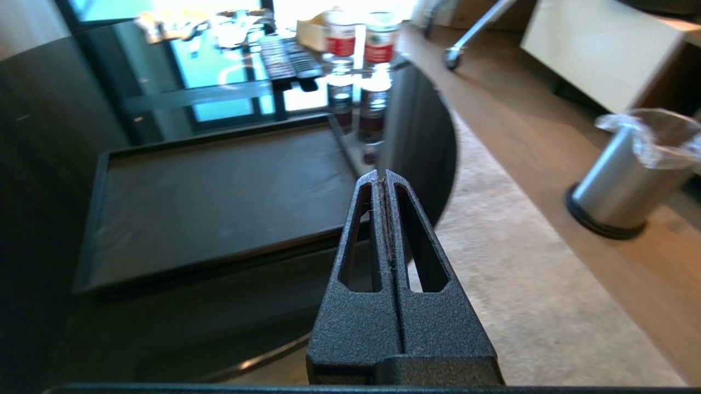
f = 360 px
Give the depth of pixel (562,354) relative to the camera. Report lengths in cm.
81.5 centimetres
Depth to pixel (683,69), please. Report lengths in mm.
1126 millimetres
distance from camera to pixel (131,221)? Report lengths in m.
0.453 metres
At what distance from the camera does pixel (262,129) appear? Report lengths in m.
0.587 metres
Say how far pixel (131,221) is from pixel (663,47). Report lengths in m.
1.508 metres
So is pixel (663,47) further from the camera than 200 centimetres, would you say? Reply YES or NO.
NO
